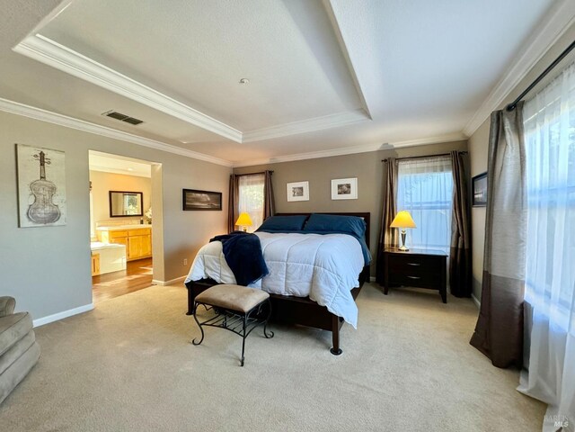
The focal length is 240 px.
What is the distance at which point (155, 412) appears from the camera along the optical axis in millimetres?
1502

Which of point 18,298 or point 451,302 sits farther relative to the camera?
point 451,302

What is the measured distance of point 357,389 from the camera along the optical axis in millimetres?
1688

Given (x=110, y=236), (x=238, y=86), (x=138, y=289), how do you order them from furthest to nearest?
(x=110, y=236)
(x=138, y=289)
(x=238, y=86)

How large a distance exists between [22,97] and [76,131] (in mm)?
676

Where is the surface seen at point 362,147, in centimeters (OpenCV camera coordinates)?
(135, -123, 428)

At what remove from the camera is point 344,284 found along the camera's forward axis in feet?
7.30

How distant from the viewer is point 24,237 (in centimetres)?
263

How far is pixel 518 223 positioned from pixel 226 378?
8.25ft

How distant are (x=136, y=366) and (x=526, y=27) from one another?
12.3 feet

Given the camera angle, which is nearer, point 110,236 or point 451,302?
point 451,302

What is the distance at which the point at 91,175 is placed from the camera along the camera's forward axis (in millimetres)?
5785

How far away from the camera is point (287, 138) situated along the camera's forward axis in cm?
376

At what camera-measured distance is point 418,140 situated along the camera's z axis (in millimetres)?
3883

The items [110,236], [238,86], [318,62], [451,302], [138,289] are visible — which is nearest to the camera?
[318,62]

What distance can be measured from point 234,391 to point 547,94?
2966 millimetres

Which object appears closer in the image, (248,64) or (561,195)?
(561,195)

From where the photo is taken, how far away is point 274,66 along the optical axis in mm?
2082

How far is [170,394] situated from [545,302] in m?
2.61

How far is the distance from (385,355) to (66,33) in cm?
349

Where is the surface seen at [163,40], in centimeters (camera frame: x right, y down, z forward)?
(-90, -128, 174)

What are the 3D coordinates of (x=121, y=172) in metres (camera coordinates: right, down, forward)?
(-4.40, -1.16, 6.33)

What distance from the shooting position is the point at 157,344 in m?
2.28
